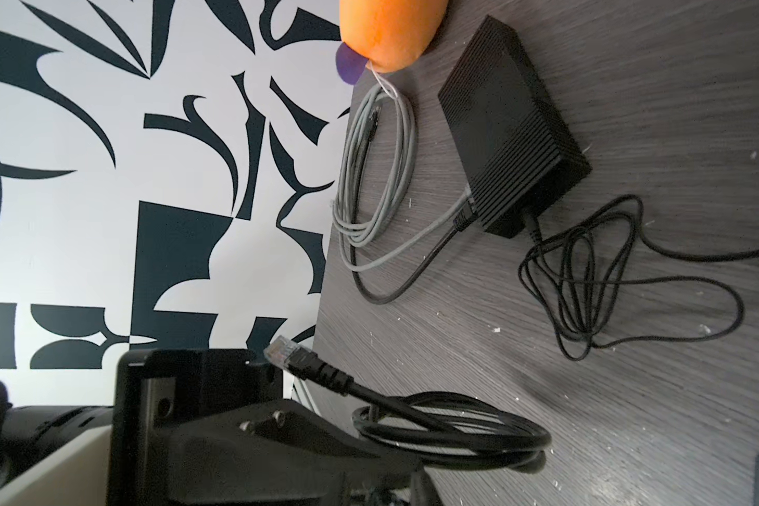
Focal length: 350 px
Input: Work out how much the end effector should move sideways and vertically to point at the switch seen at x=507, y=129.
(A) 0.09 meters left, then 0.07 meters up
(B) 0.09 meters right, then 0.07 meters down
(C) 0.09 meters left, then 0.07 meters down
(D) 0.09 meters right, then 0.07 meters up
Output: (D) 0.09 meters right, then 0.07 meters up
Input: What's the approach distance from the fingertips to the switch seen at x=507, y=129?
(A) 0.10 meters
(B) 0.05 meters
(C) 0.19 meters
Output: (C) 0.19 meters
